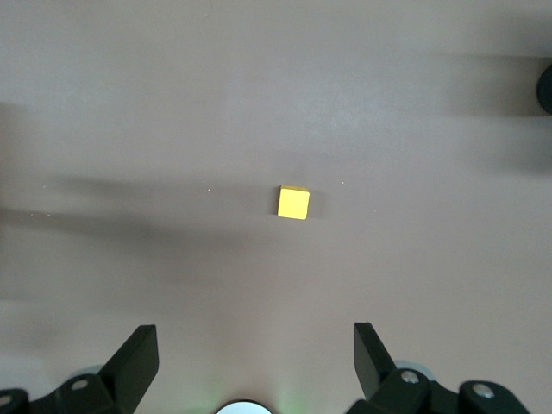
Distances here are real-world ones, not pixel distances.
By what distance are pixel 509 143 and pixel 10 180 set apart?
3.000 ft

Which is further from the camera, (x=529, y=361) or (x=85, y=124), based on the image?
(x=529, y=361)

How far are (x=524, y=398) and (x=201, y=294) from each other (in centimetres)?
70.7

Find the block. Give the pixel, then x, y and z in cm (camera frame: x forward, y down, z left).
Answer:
(293, 203), at (56.8, -0.7, -2.6)

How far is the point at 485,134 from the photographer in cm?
58.3

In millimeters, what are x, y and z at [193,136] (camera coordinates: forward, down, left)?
(597, -128, 151)

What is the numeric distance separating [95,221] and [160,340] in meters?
0.275

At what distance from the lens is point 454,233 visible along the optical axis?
623mm

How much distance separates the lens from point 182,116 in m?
0.589

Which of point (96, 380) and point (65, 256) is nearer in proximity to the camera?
point (96, 380)

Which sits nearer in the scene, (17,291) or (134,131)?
(134,131)

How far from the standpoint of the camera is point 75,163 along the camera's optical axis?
0.611 m

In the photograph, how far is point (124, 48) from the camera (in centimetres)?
56.8

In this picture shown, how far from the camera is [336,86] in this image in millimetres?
573

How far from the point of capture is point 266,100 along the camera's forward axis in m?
0.580

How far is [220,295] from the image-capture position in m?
0.661

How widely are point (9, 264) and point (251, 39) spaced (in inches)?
25.12

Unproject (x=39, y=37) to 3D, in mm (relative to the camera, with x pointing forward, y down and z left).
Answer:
(566, -292, 409)
